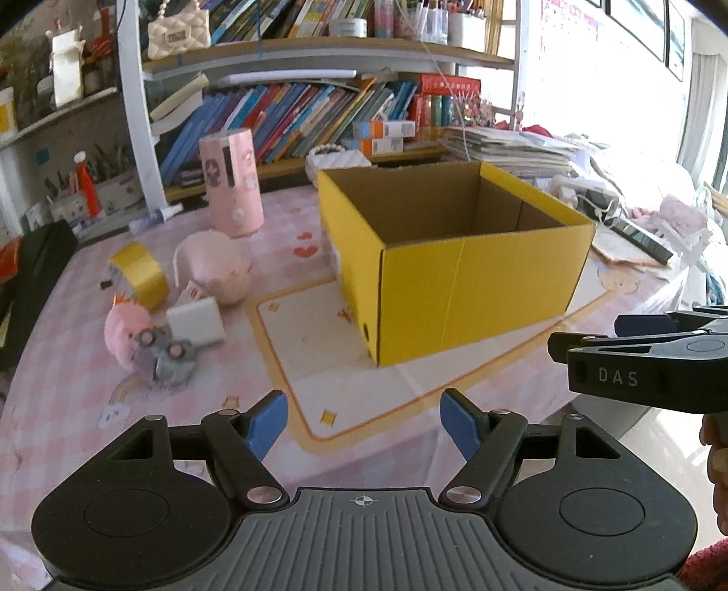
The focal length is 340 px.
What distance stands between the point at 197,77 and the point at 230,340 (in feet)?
1.894

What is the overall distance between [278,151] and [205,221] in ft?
0.869

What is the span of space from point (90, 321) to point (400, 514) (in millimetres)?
470

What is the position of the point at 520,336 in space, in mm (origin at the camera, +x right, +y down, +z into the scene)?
(159, 23, 324)

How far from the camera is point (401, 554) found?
4.5cm

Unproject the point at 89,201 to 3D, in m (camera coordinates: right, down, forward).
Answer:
(-0.545, -0.223, 0.477)

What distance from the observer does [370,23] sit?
569 mm

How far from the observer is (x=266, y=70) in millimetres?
614

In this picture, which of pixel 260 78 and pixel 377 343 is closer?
pixel 377 343

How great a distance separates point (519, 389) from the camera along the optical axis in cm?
27.6

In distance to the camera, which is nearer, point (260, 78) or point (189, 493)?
point (189, 493)

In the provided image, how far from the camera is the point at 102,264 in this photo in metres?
0.457

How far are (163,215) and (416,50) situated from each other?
2.175 feet

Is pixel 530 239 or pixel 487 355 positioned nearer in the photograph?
pixel 530 239

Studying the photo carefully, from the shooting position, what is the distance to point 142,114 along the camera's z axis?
1.453ft

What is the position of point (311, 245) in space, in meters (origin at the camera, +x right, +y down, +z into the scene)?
(-0.076, -0.097, 0.468)

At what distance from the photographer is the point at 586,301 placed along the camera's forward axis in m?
0.372

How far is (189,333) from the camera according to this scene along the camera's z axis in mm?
294

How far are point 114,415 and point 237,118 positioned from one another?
63.4cm

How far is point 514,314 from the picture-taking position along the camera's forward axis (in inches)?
12.30

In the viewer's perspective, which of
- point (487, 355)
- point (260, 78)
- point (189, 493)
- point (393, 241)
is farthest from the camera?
point (260, 78)

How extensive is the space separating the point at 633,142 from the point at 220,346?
250.4 cm

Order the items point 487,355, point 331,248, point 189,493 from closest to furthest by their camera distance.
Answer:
point 189,493 < point 487,355 < point 331,248
